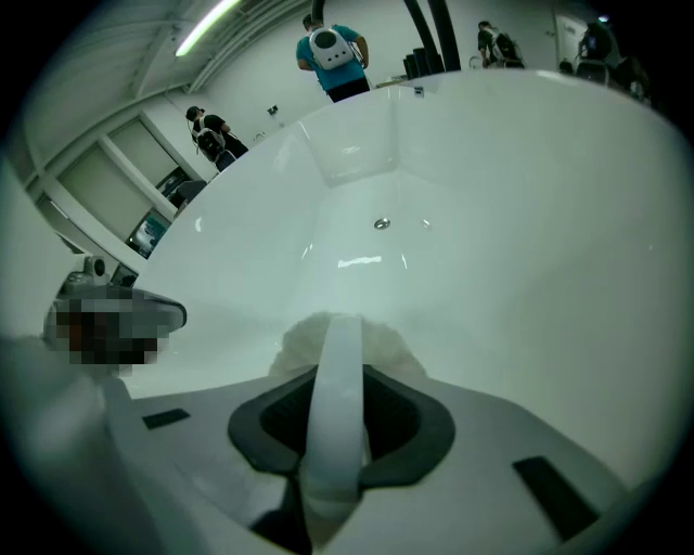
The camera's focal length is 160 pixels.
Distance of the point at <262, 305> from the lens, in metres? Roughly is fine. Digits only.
0.53
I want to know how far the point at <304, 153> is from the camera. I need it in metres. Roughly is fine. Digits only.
0.82
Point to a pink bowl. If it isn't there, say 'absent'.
absent
